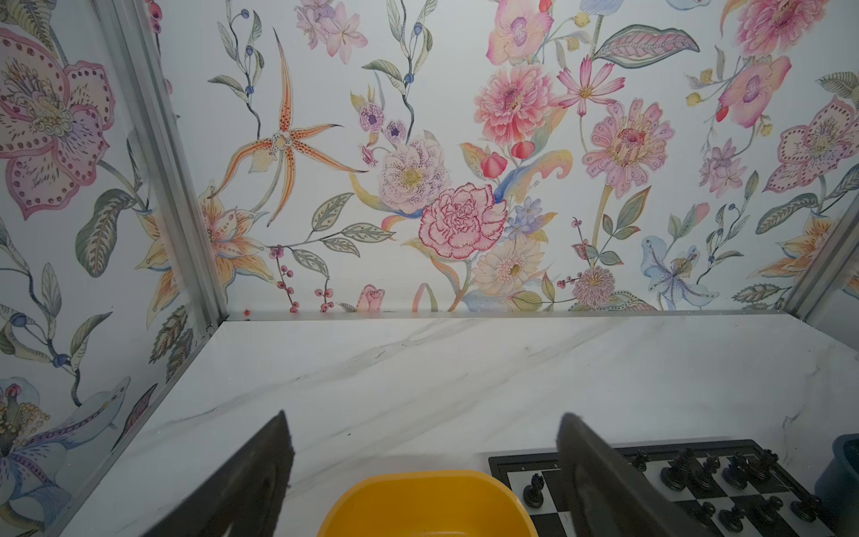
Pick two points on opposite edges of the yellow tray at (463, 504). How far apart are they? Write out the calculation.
Real size ≈ 14.5 cm
Edges: (335, 503), (520, 503)
Size in the image = 520 - 335 = 185 px
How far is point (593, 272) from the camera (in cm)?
60.8
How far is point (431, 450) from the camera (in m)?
0.340
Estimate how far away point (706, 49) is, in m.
0.460
